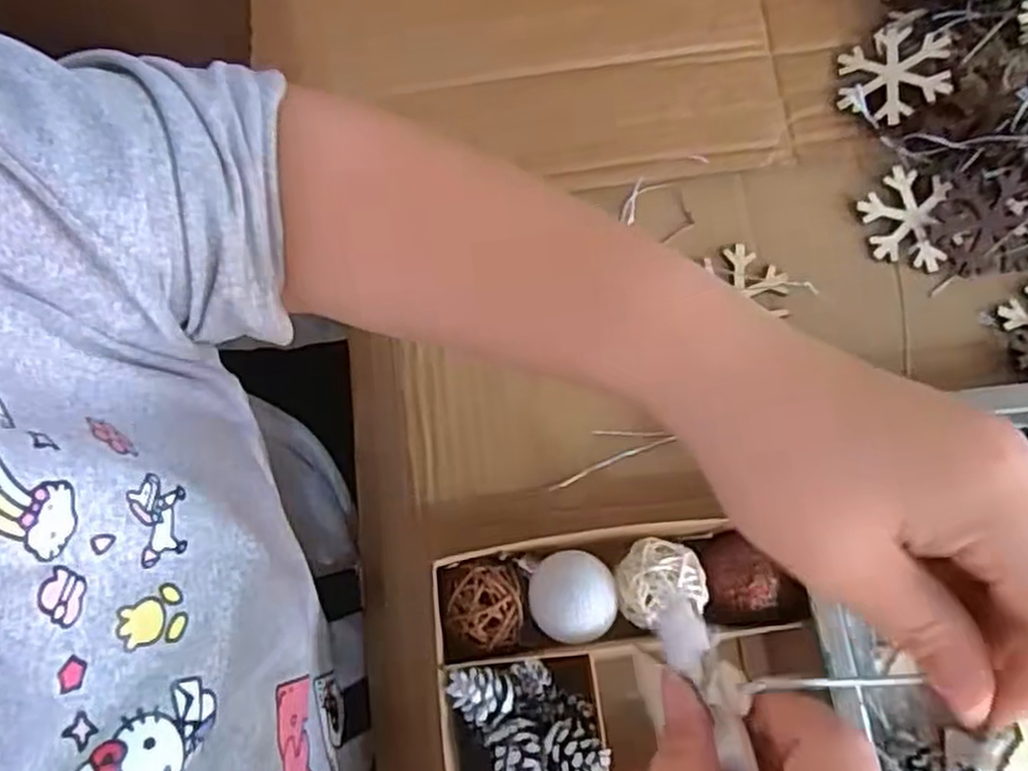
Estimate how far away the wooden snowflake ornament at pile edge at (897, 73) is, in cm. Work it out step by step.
Opposite edges: (837, 74), (952, 75)
Real span ≈ 6.1 cm
Span in pixels = √((952 - 837)² + (75 - 74)²) = 115 px
Focal length ≈ 770 px
Distance = focal length × real span / span in pixels = 770 × 6.1 / 115 = 40.8 cm
